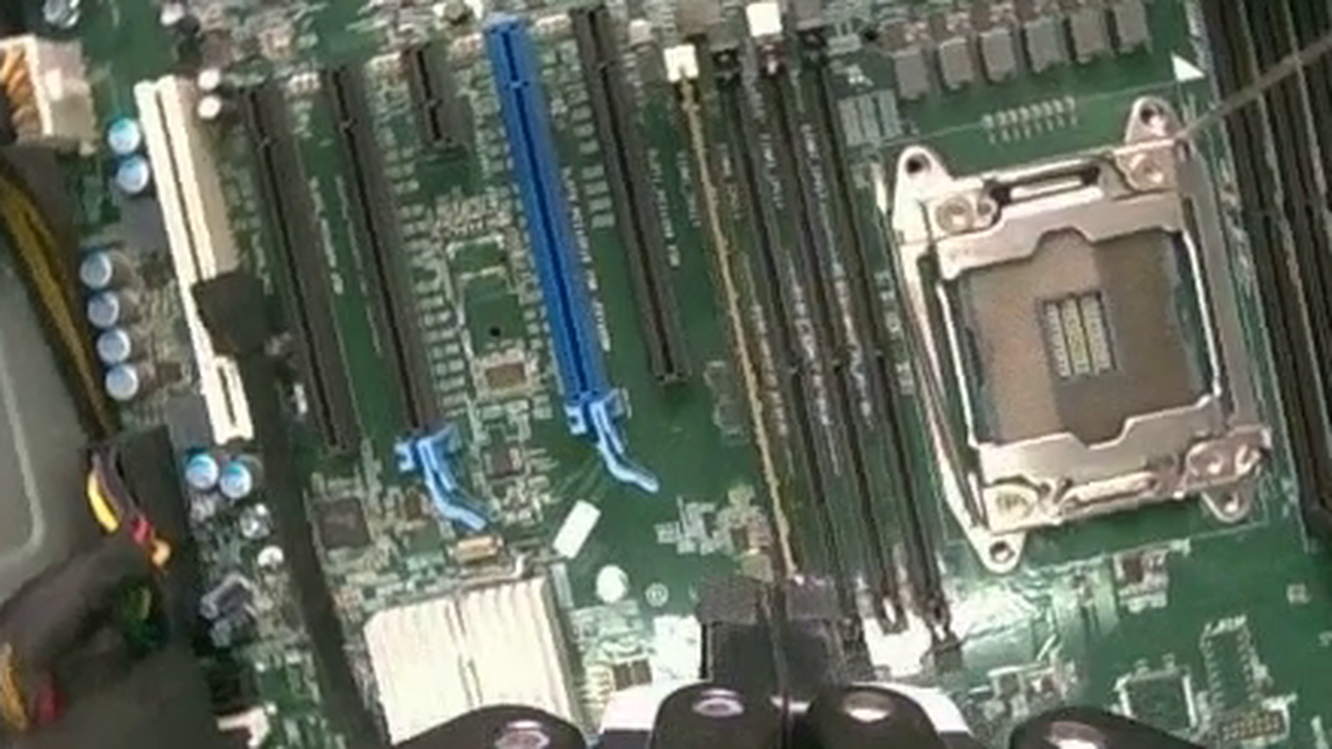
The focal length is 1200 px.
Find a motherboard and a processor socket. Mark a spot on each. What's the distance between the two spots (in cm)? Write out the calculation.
Motherboard: pixel (805, 171), depth ≈ 28.0 cm
Processor socket: pixel (1069, 283), depth ≈ 28.0 cm
Difference across the image ≈ 6.7 cm
Depth difference = 28.0 - 28.0 = 0.0 cm
Straight-line distance = √(difference across the image² + depth difference²) = √(6.7² + 0.0²) = 6.7 cm
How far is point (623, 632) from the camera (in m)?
0.29
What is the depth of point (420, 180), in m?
0.29
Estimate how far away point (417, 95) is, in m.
0.28
